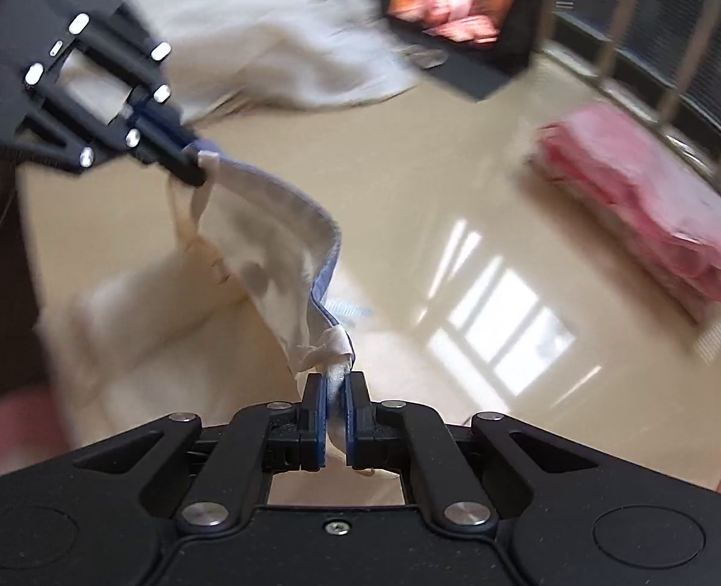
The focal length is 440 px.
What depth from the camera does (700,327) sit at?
0.368 m

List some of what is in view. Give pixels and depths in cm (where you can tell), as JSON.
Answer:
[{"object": "table", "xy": [403, 196], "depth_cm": 41.7}, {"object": "folded pink garment", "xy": [643, 208], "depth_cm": 37.4}, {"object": "cream garment", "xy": [270, 238]}]

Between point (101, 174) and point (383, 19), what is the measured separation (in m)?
0.517

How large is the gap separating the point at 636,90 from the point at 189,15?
27.13 inches

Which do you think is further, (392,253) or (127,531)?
(392,253)

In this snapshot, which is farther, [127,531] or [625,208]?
[625,208]

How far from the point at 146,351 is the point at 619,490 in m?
0.315

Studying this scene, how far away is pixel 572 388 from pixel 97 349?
0.368 metres

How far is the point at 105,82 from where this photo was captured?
0.390 meters

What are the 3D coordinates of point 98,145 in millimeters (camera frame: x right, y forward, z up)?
(-127, 181, 71)

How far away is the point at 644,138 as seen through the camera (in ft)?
1.448

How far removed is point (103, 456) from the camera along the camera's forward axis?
0.224 feet

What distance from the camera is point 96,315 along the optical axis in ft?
0.996

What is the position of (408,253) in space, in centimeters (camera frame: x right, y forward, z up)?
(4.1, 37.9, 3.3)

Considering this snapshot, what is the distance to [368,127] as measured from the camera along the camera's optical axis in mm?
472

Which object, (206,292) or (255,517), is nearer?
(255,517)

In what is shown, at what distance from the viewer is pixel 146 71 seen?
7.74 inches

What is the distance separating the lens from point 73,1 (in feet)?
0.515
